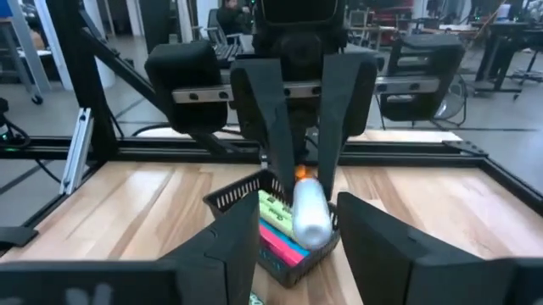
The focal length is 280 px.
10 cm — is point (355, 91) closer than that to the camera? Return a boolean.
false
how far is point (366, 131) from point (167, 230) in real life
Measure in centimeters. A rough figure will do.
approx. 49 cm
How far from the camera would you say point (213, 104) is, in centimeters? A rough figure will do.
approx. 20 cm
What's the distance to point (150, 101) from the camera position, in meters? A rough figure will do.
approx. 0.47 m
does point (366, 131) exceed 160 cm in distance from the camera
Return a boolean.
false
